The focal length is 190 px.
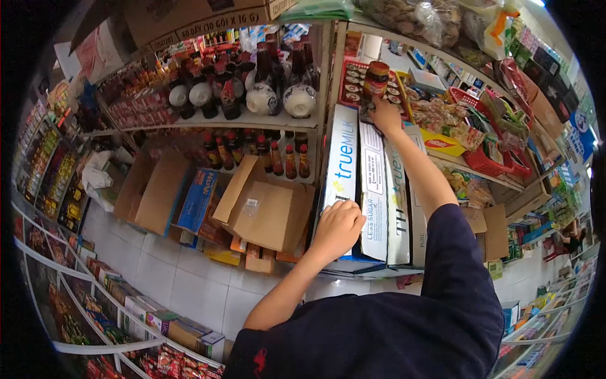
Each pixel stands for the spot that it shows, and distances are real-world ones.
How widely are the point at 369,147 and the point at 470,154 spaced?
1.754 feet

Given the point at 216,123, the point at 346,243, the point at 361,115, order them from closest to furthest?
the point at 346,243
the point at 361,115
the point at 216,123

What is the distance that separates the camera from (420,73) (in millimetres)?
634

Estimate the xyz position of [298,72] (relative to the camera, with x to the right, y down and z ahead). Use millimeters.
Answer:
(-30, -354, 501)

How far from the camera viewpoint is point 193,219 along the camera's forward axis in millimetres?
675

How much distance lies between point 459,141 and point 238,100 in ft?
2.643

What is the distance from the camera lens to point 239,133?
39.13 inches

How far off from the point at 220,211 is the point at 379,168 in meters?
0.538

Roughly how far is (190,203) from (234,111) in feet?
1.370

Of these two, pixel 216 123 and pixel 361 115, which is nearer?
pixel 361 115

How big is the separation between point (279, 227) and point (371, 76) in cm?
68.6

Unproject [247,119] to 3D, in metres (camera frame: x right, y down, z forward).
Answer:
(-0.231, -0.269, 0.670)

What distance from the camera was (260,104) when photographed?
55.5cm

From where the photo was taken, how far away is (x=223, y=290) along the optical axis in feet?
3.755

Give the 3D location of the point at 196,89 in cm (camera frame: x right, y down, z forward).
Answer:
(-38.7, -35.1, 51.7)

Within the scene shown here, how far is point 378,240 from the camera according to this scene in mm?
332

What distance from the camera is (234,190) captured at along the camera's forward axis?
2.209ft

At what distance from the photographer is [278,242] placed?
2.610 ft

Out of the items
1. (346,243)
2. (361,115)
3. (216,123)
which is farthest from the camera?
(216,123)

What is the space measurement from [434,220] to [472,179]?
1.077 meters

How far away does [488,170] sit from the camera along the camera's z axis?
55.0cm

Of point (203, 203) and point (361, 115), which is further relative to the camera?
point (203, 203)
